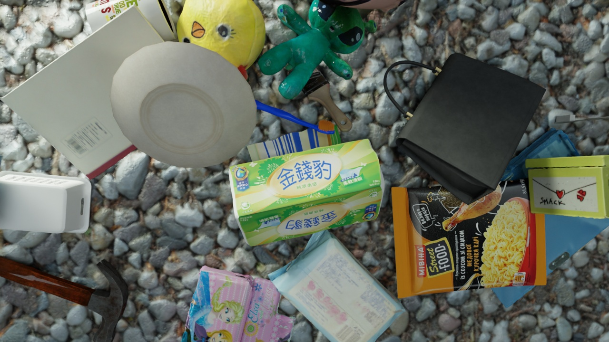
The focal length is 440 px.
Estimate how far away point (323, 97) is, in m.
0.604
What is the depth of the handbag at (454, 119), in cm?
60.5
